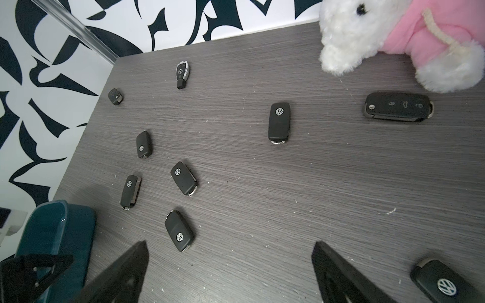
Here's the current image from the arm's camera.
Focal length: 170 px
Query: Straight-line distance from the fingertips of the gripper to the white teddy bear: at most 200 mm?
(a) Yes
(b) No
Result: b
Query: Up or down in the image: which way must the car key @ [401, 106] move to reach the white teddy bear?
(a) up
(b) down
Result: a
Query: Does a move to the right take the gripper toward the car key?
(a) Yes
(b) No
Result: a
